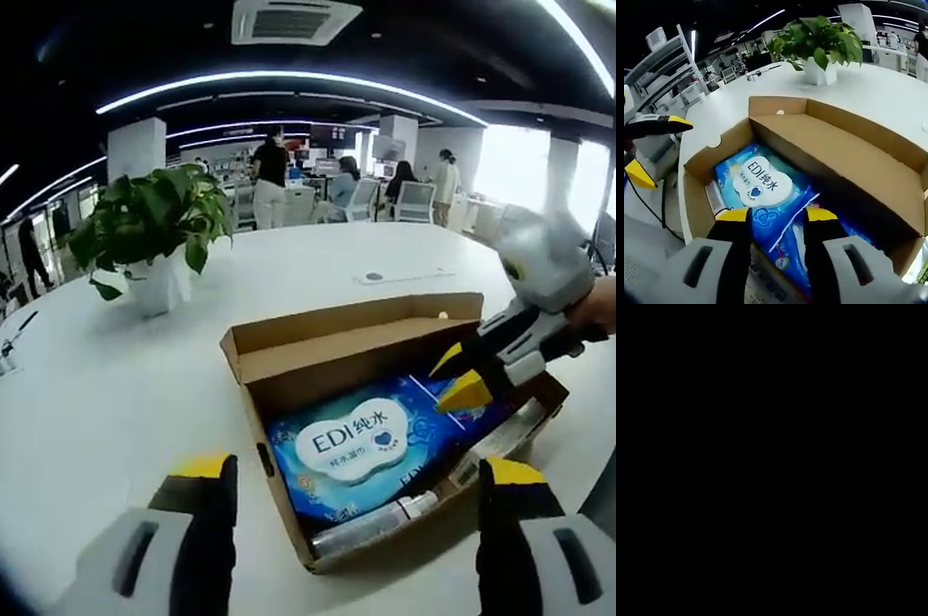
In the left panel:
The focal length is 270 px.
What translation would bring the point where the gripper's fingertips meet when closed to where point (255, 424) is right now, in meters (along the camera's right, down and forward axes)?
(-0.062, 0.021, 0.067)

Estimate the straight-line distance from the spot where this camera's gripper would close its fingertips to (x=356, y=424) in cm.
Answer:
12.9

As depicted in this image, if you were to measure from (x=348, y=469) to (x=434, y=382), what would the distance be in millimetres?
132

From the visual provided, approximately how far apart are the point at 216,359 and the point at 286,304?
7.28 inches

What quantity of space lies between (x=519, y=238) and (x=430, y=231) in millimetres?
1044

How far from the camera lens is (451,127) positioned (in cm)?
433.5

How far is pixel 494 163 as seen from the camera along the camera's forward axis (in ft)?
11.888

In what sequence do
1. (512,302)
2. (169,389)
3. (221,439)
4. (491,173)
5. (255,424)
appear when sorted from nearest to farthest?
(255,424) → (512,302) → (221,439) → (169,389) → (491,173)

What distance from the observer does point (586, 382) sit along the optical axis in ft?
0.879

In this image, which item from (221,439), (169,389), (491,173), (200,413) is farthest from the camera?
(491,173)

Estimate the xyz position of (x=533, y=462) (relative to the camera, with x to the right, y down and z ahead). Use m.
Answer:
(0.248, 0.174, 0.188)

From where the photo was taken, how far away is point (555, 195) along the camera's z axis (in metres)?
2.685

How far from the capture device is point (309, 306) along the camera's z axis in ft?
1.687

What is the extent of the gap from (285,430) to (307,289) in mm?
374

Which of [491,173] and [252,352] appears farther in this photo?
[491,173]

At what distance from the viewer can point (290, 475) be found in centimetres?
19.2

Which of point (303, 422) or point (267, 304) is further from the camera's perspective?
point (267, 304)

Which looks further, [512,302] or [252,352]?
[252,352]

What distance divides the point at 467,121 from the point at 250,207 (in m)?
4.753

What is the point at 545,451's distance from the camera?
195 mm

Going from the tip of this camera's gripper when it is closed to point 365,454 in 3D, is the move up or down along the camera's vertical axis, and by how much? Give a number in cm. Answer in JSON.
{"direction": "down", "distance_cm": 6.3}

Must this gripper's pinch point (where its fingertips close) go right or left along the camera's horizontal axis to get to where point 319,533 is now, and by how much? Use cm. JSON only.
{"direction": "left", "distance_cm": 2.1}

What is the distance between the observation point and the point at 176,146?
5047 millimetres

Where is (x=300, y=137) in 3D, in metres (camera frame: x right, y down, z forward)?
(-0.369, -4.172, 5.664)

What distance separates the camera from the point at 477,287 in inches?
22.91

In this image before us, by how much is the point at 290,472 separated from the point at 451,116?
6.233 meters

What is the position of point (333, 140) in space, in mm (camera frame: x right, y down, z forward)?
(201, -2022, 2806)
